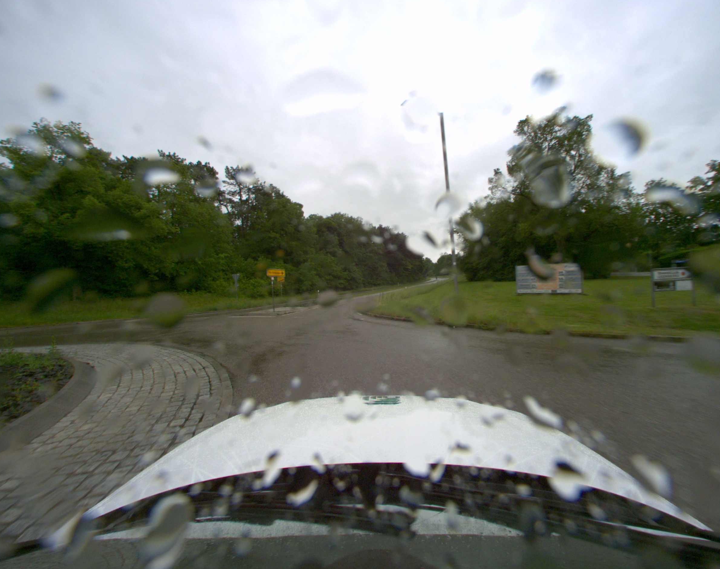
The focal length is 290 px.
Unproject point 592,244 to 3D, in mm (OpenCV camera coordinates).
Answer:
(30250, -5155, 36579)

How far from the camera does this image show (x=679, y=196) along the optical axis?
44.3 metres

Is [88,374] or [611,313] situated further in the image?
[611,313]

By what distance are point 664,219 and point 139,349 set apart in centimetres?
6844

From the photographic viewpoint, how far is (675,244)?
4797cm

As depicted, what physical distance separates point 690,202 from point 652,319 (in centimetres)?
5798

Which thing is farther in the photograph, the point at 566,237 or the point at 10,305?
the point at 566,237

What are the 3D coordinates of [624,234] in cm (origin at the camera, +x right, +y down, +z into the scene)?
(3308, -619, 3498)

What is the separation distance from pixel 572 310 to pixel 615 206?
33.9m

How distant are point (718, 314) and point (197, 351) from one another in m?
16.0

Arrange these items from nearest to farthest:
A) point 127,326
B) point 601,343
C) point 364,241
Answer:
point 601,343, point 127,326, point 364,241

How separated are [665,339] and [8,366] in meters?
14.2

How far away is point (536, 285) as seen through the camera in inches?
701

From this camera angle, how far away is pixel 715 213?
139 ft

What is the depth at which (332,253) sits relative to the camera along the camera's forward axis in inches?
2512

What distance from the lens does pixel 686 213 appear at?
45.5 metres

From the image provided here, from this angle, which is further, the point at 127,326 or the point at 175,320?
the point at 175,320

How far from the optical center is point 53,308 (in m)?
20.7

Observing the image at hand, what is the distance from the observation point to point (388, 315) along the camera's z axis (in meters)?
13.6

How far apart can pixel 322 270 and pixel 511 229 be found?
31.9 m

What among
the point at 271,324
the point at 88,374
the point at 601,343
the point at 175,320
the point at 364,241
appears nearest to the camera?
the point at 88,374

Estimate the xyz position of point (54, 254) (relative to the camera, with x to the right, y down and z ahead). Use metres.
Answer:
(-20.40, -1.99, 20.49)

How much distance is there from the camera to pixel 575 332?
7612mm
